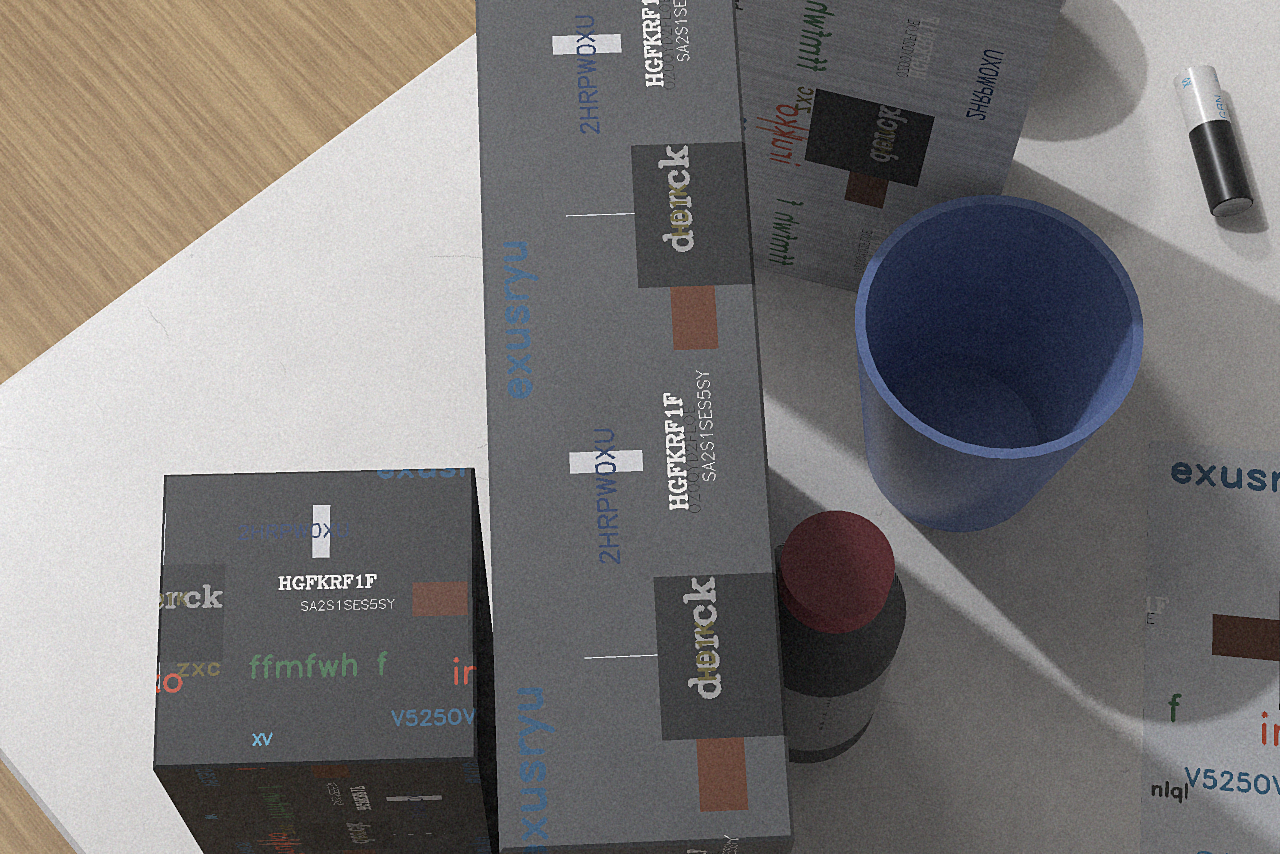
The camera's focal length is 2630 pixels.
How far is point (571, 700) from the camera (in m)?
0.507
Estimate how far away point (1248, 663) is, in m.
0.807
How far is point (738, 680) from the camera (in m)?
0.509
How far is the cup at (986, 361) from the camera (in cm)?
75.8
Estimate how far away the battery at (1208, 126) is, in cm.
89.4
